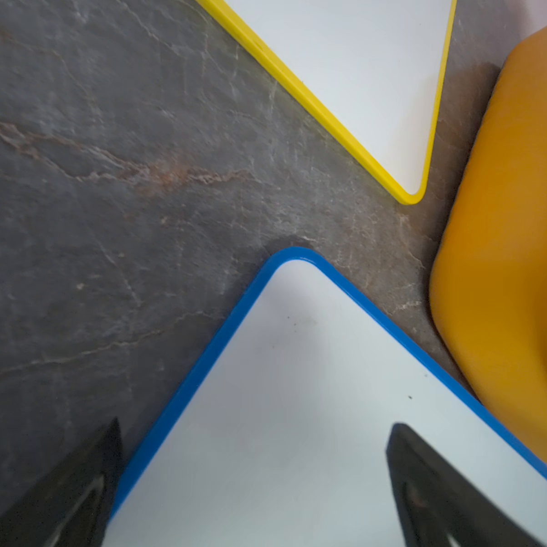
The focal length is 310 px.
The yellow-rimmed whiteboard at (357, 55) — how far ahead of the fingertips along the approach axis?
143 mm
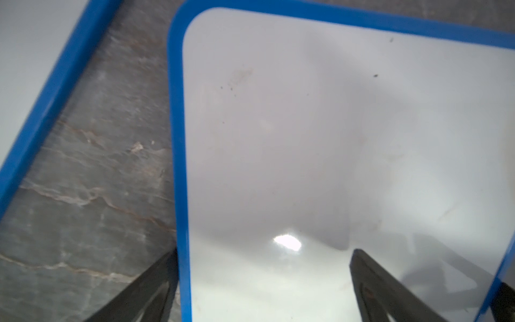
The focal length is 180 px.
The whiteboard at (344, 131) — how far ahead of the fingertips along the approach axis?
21 mm
